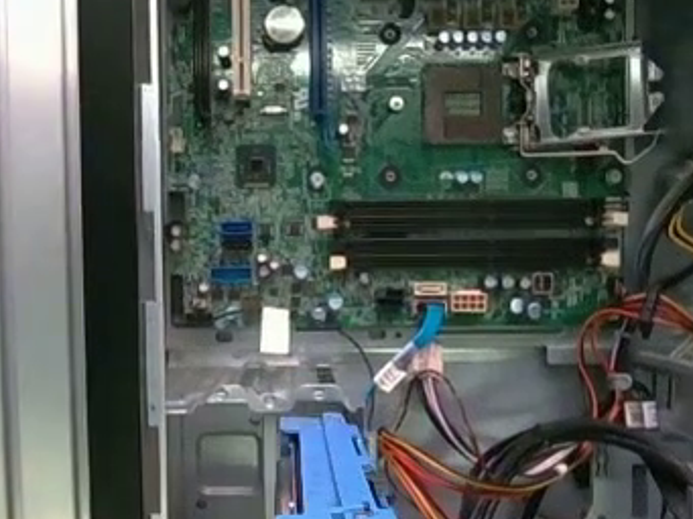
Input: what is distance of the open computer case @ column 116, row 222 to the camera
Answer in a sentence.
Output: From where the picture was taken, the open computer case @ column 116, row 222 is about 27cm away.
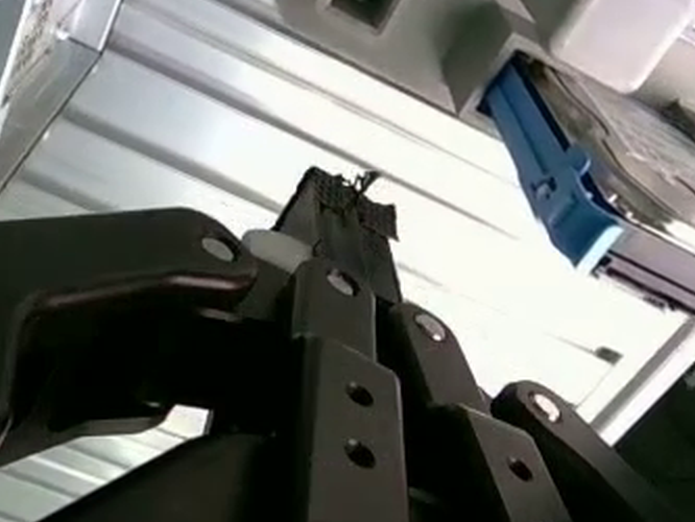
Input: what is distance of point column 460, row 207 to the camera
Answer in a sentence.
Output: From where the picture was taken, point column 460, row 207 is about 40cm away.
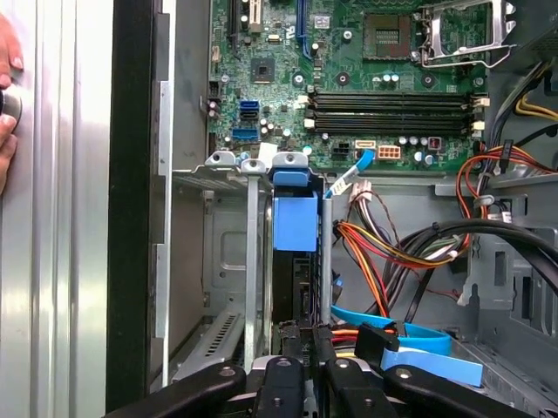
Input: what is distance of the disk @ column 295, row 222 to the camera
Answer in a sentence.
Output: From where the picture was taken, the disk @ column 295, row 222 is about 17cm away.
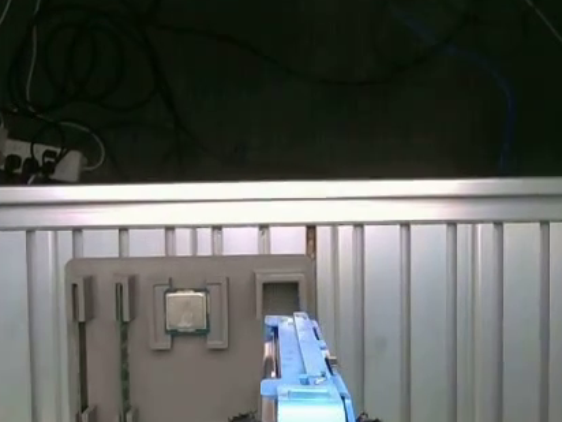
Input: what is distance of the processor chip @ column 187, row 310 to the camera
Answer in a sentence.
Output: From where the picture was taken, the processor chip @ column 187, row 310 is about 43cm away.
